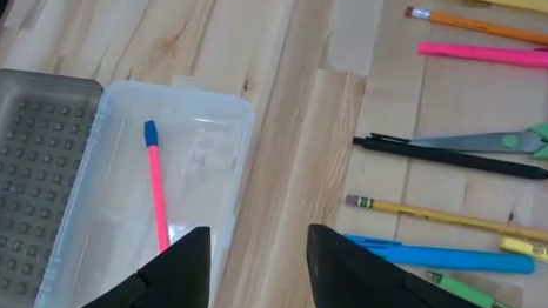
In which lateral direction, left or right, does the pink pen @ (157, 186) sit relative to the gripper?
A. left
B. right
A
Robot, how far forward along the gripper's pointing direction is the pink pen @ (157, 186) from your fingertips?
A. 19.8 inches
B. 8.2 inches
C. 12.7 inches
B
